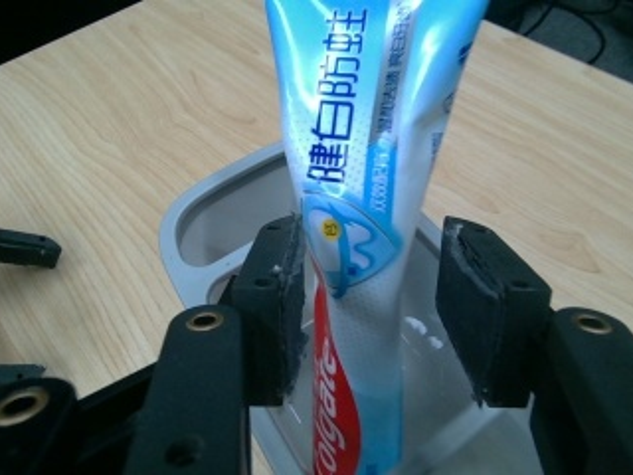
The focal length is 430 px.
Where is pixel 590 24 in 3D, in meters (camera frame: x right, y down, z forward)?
(0.935, -0.726, 1.410)

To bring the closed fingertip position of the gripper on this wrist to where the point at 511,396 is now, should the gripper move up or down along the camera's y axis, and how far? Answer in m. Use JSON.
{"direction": "down", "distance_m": 0.023}

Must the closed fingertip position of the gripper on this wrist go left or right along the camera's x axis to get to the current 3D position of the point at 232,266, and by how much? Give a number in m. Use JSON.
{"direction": "left", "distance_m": 0.040}

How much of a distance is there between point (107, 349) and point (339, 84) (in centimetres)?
21.3

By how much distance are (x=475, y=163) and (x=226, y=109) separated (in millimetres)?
198

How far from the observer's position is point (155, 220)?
29.3 cm

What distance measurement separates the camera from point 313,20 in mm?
104

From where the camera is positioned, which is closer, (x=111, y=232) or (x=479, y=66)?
(x=111, y=232)

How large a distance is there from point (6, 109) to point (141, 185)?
16.9 centimetres

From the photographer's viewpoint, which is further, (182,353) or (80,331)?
(80,331)

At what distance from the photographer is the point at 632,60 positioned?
4.272 ft

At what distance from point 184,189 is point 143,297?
8.4 cm

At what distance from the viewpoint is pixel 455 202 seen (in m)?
0.278

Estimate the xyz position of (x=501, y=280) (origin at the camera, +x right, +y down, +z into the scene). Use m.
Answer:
(0.033, 0.008, 0.074)

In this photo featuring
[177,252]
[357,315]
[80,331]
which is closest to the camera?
[357,315]

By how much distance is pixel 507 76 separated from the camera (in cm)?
34.3

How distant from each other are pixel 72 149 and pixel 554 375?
36.8cm

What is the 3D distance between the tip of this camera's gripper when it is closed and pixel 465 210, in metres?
0.183

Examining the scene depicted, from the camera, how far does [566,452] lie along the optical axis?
0.204ft

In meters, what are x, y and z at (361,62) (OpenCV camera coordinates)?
(0.011, -0.041, 0.101)

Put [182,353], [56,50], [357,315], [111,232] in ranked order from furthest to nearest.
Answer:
1. [56,50]
2. [111,232]
3. [357,315]
4. [182,353]

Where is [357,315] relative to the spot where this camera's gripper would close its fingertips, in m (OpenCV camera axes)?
(-0.004, 0.014, 0.002)

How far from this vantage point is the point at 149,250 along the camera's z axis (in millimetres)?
281

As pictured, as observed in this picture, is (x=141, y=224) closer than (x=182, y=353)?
No

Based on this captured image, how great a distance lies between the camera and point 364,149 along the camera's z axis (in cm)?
10.2

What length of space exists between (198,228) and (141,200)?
0.172 metres

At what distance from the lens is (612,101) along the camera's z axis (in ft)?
1.035
